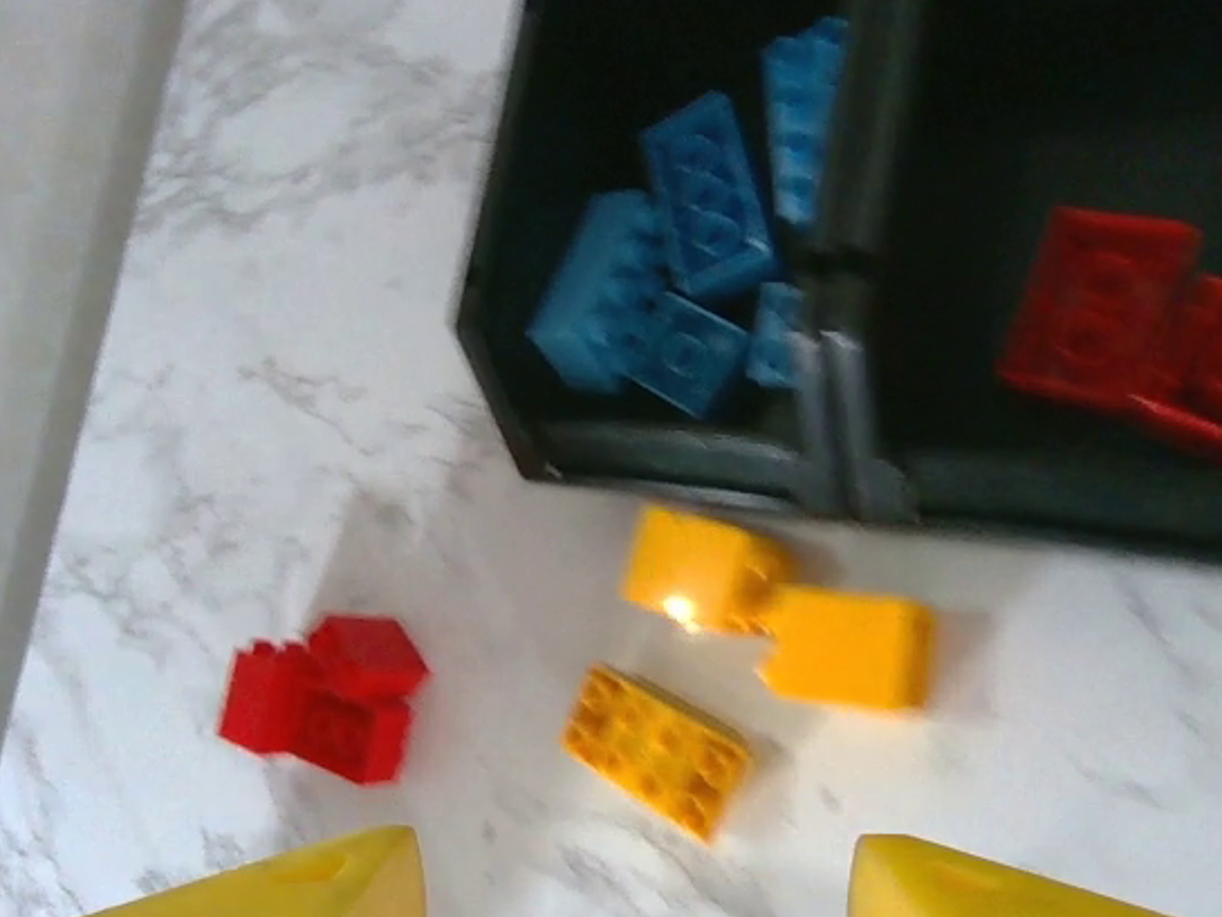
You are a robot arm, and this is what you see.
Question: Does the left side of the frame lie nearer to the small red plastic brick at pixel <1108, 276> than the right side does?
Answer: no

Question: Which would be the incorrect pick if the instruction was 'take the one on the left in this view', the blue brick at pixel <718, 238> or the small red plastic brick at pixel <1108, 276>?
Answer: the small red plastic brick

